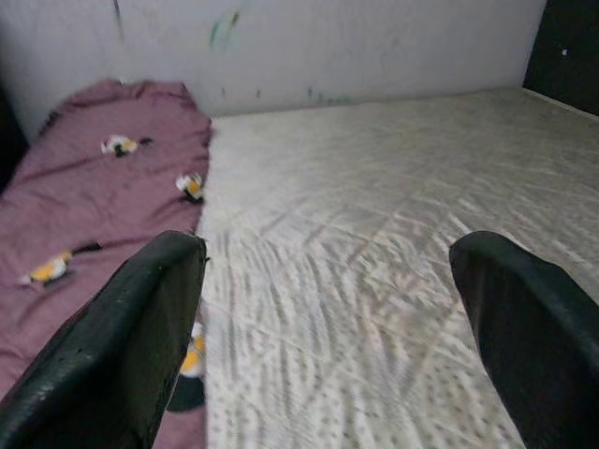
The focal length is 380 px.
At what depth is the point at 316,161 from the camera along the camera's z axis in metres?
1.002

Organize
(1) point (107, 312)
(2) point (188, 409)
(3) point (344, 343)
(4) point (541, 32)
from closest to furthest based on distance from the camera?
(1) point (107, 312) < (2) point (188, 409) < (3) point (344, 343) < (4) point (541, 32)

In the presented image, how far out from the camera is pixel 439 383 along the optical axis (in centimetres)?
48.3

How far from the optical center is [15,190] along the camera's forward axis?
89.4cm

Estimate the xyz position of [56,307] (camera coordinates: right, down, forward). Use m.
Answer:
(-0.375, 0.132, 0.581)

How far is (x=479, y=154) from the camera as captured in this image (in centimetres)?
100.6

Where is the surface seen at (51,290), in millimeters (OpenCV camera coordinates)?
(-403, 112, 613)

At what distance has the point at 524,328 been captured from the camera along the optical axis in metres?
0.074

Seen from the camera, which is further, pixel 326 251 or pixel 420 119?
pixel 420 119

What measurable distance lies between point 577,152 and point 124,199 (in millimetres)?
1132

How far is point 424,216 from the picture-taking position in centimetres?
78.1

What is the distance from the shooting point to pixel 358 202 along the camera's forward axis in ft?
2.733

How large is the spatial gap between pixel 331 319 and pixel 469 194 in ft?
1.558

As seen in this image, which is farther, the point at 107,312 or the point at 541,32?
the point at 541,32

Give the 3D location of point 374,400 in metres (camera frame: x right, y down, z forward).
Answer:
(0.091, 0.221, 0.467)

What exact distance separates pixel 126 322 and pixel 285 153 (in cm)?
100.5

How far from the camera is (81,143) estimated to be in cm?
100.8

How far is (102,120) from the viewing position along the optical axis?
1083 millimetres

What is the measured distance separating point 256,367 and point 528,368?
0.483 meters

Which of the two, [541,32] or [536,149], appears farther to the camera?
[541,32]

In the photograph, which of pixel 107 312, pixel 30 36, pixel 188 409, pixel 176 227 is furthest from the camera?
pixel 30 36

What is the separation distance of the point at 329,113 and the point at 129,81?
2.158 feet

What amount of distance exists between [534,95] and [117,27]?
4.657ft
